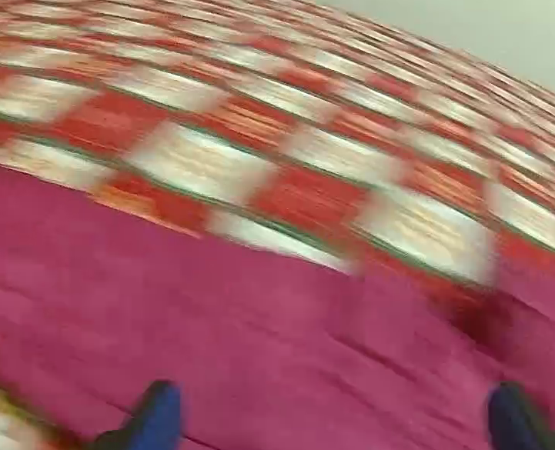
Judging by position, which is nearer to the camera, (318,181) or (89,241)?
(89,241)

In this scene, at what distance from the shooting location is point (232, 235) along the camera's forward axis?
0.333 meters

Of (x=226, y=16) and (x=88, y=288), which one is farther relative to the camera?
(x=226, y=16)

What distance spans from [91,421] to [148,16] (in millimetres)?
783

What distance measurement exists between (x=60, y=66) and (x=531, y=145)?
0.673m

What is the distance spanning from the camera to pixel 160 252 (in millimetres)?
278

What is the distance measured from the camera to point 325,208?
38.1 centimetres

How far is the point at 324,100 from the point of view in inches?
23.36

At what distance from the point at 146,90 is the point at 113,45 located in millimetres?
176

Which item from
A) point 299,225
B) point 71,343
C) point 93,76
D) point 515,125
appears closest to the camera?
point 71,343

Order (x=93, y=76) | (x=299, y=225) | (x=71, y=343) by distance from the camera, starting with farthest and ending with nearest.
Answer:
(x=93, y=76) → (x=299, y=225) → (x=71, y=343)

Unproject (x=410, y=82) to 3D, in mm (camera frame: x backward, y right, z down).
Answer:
(-763, 218, -243)

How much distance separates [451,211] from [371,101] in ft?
0.861

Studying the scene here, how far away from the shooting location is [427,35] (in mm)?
1735

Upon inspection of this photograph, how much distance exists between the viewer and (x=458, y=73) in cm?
95.3

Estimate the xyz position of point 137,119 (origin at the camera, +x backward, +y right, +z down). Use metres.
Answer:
(-0.448, -0.137, -0.103)

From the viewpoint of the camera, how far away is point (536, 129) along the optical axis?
29.51 inches

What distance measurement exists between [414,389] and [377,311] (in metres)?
0.052

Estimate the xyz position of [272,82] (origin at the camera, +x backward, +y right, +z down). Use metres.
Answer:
(-0.607, -0.010, -0.185)

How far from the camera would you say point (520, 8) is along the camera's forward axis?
1.586m

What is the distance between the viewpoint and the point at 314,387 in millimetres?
215

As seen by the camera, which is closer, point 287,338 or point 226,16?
point 287,338

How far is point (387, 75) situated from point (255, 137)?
1.316ft
